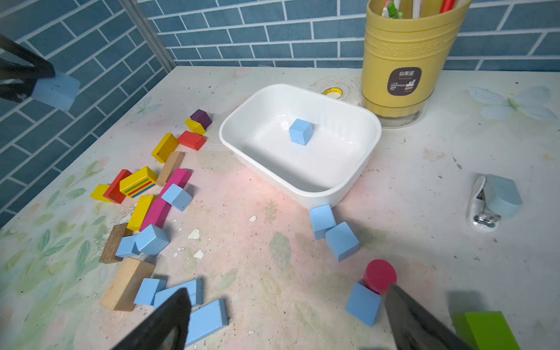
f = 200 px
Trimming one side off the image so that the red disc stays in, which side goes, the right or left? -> left
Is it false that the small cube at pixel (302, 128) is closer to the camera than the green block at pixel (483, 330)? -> yes
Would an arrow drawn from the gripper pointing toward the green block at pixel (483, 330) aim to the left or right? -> right
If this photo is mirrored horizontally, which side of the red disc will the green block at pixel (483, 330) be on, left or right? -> left
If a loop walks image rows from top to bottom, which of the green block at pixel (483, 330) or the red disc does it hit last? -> the green block
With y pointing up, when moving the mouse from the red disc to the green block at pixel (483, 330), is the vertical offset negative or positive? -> negative
